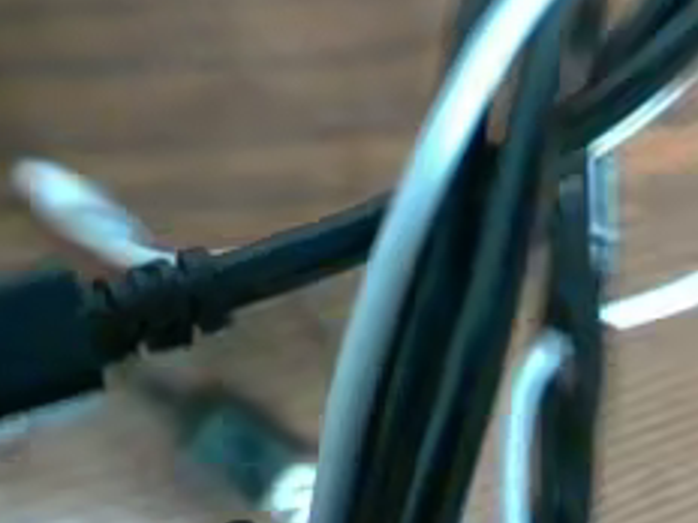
I'd like the distance from the camera to the surface at (43,13). In centimeters, please. Just the number.
Answer:
21.0
Is the surface at (630,464) nearer the camera than the surface at (43,488), or is it the reverse?
Answer:
surface at (43,488)
I'm trying to figure out how much farther back the surface at (176,121) is than the surface at (428,211). Any idea (centimeters)? Just the number.
Answer:
13.4
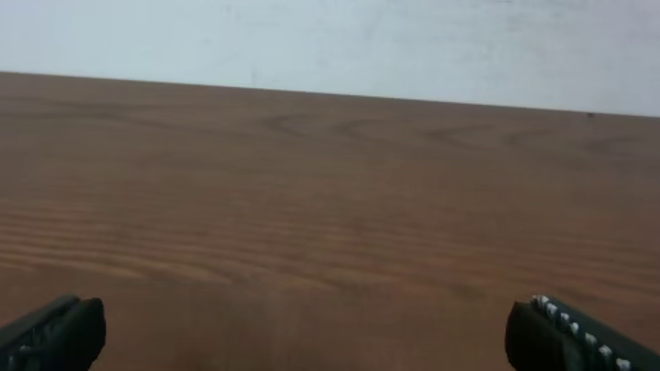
I'd like the distance from the camera to the surface at (303,153). In centimeters, please. Just the number.
Answer:
47.3
Is the surface at (84,142) nearer the camera than the surface at (611,269), or is it the reverse?
Answer:
surface at (611,269)
I'm trying to figure out how much farther back the surface at (411,203) is than the surface at (167,232). Any idea (centimeters)? Just the number.
Answer:
6.4
